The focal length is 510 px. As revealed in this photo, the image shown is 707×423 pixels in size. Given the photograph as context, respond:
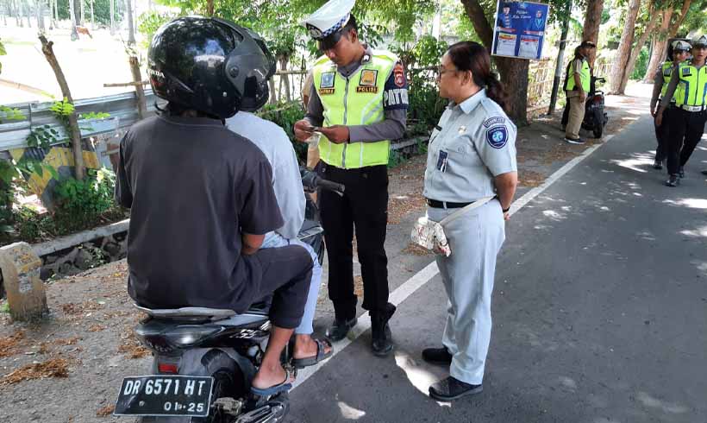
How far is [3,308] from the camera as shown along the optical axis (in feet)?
12.7

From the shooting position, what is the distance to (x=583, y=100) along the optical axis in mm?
10336

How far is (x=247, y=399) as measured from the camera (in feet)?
7.51

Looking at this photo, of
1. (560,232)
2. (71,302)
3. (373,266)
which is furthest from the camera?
(560,232)

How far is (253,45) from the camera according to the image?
6.31 feet

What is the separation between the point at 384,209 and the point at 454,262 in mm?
624

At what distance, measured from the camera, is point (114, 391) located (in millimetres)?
2914

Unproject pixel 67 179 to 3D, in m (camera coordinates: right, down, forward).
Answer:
(-3.25, -0.36, 5.82)

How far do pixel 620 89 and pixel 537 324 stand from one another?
66.2 ft

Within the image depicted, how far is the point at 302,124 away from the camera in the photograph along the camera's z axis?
122 inches

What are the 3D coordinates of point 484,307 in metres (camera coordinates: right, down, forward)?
(0.72, 0.53, 2.81)

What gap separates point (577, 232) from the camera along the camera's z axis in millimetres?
5723

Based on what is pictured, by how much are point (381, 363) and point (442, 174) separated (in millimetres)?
1314

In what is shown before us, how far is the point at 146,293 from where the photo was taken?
1878mm

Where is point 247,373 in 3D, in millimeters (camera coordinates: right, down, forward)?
(-470, 714, 2264)

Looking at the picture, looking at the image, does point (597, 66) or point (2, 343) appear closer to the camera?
point (2, 343)

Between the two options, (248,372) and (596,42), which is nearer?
(248,372)

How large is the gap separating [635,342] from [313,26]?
3.03 meters

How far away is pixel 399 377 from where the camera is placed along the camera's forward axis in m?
3.16

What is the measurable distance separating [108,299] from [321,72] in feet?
8.05

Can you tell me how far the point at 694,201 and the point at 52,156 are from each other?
8078 mm

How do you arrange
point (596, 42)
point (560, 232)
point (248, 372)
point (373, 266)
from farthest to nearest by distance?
1. point (596, 42)
2. point (560, 232)
3. point (373, 266)
4. point (248, 372)

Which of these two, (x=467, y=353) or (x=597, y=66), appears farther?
(x=597, y=66)
